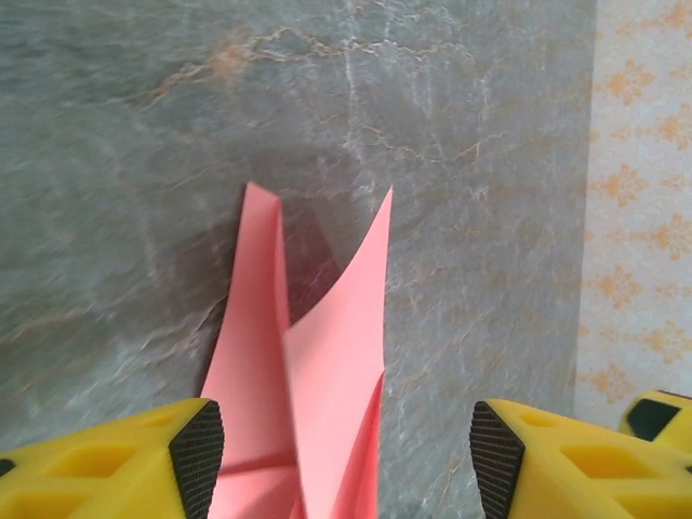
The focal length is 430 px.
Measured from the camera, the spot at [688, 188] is 21.6 inches away.
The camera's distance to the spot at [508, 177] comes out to 13.2 inches.
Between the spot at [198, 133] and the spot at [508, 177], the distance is 10.7 inches.
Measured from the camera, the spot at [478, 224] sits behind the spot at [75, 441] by 8.8 inches.
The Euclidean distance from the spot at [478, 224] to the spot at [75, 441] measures 10.6 inches.
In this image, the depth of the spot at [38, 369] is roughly 4.0 inches.
